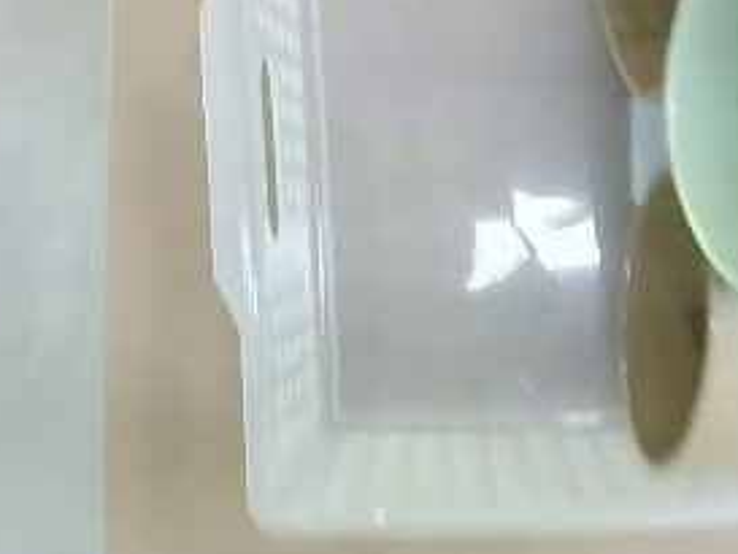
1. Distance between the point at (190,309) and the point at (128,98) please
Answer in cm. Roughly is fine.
about 8 centimetres
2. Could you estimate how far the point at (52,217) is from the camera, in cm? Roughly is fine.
about 117 centimetres
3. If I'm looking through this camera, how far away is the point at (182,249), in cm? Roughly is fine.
about 33 centimetres
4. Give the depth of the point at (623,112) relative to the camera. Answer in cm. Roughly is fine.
about 31 centimetres
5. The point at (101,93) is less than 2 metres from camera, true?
yes
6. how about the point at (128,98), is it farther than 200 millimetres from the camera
yes
